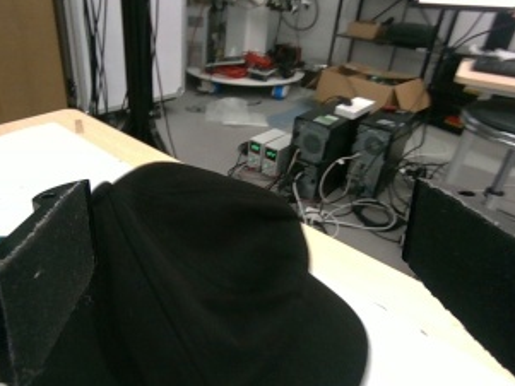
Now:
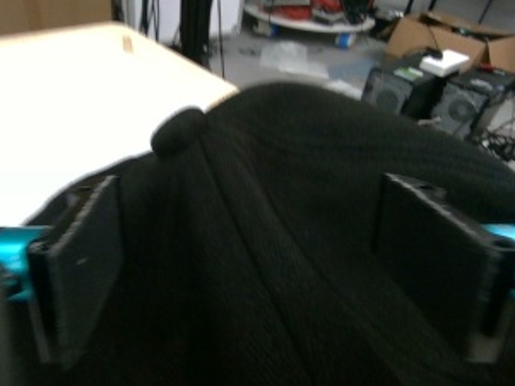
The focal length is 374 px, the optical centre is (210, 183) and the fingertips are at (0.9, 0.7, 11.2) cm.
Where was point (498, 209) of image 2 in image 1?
[264, 215]
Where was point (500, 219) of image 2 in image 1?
[264, 220]
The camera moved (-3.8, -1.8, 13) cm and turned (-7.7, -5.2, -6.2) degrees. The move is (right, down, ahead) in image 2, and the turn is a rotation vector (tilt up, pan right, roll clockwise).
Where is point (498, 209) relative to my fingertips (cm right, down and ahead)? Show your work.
Match in image 1: (264, 215)
Lens distortion: small
With the camera's turn undone = (264, 215) rotated by (7.7, 5.2, 6.2) degrees = (298, 172)
Disparity in x = 298 − 498 = -200 px
Pixels from centre = 298 − 210 = 88 px
Depth = (focal length × move right − pixels from centre × move ahead) / disparity = (374 × (-3.8) − 88 × 13) / (-200) = (-1421.2 − 1144) / (-200) = -2565.2 / (-200) = 12.8 cm
Right of the camera = (x − centre x) × depth / focal length = (498 − 210) × 12.8 / 374 = 9.9 cm
Down from the camera = (y − centre y) × depth / focal length = (209 − 183) × 12.8 / 374 = 0.9 cm
Offset = (right, down, depth) − fingertips = (9.9, 0.9, 12.8) − (0.9, 0.7, 11.2) = (9.0, 0.2, 1.6) cm
Would closing now pinch that exact spot? no
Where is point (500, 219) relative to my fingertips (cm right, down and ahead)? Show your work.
Match in image 1: (264, 220)
Lens distortion: small
With the camera's turn undone = (264, 220) rotated by (7.7, 5.2, 6.2) degrees = (297, 177)
Disparity in x = 297 − 500 = -203 px
Pixels from centre = 297 − 210 = 87 px
Depth = (focal length × move right − pixels from centre × move ahead) / disparity = (374 × (-3.8) − 87 × 13) / (-203) = (-1421.2 − 1131) / (-203) = -2552.2 / (-203) = 12.6 cm
Right of the camera = (x − centre x) × depth / focal length = (500 − 210) × 12.6 / 374 = 9.8 cm
Down from the camera = (y − centre y) × depth / focal length = (219 − 183) × 12.6 / 374 = 1.2 cm
Offset = (right, down, depth) − fingertips = (9.8, 1.2, 12.6) − (0.9, 0.7, 11.2) = (8.9, 0.5, 1.4) cm
Would closing now pinch that exact spot? no
